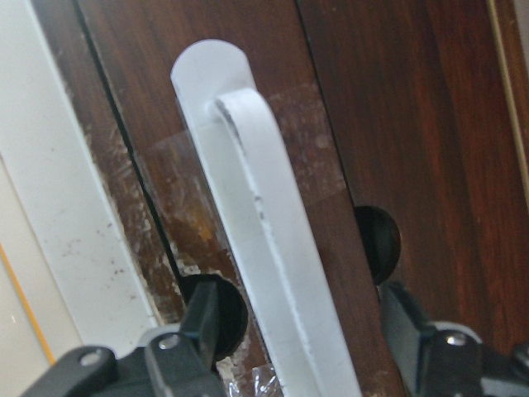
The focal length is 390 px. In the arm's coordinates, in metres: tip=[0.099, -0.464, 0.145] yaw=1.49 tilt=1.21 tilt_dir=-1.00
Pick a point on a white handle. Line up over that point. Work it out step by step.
White handle: pixel (234, 130)
Where the gripper would land: (299, 290)
Offset right in the image ~ -0.024 m
Offset up in the image ~ 0.069 m
Image right, in the arm's axes = (cos(yaw), sin(yaw)) = (cos(1.49), sin(1.49)) = (0.081, 0.997)
Image up, in the arm's axes = (-sin(yaw), cos(yaw)) = (-0.997, 0.081)
Move = offset right * image right + offset up * image up = -0.024 * (0.081, 0.997) + 0.069 * (-0.997, 0.081) = (-0.071, -0.018) m
Target = tip + move = (0.099, -0.464) + (-0.071, -0.018) = (0.028, -0.482) m
Distance to move = sqrt((-0.071)**2 + (-0.018)**2) = 0.073 m
Already lined up (within 0.02 m)? 0.073 >= 0.02, so no
